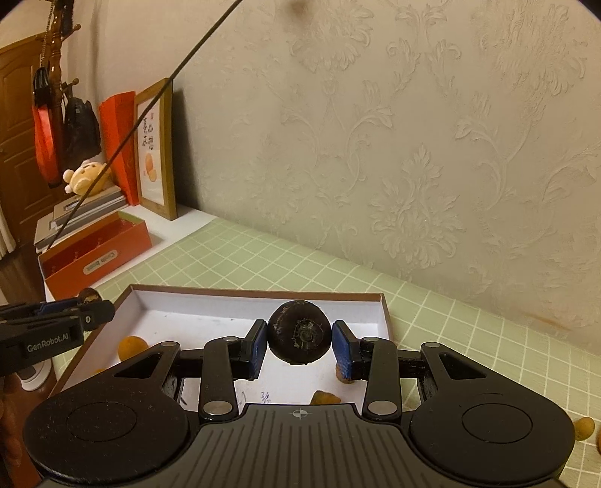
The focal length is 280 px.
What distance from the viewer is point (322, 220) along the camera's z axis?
45.3 cm

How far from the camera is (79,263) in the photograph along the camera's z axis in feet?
1.296

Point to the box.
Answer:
(225, 306)

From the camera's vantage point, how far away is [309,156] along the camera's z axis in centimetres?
41.2

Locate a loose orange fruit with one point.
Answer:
(584, 428)

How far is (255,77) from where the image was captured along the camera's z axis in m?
0.400

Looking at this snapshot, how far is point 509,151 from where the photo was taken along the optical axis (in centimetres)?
22.5

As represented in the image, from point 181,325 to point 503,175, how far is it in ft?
1.403

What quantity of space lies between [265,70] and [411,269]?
1.266ft

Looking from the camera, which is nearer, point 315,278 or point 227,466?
point 227,466

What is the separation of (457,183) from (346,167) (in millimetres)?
158

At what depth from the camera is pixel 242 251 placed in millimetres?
466

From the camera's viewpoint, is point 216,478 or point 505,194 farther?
point 505,194

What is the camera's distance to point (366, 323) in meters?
0.305

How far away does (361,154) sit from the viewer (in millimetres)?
355

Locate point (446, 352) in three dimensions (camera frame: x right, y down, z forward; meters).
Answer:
(0.050, 0.031, 0.080)

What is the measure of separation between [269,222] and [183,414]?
0.498m

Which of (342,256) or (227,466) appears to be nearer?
(227,466)

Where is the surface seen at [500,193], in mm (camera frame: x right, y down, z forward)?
(236, -75, 254)
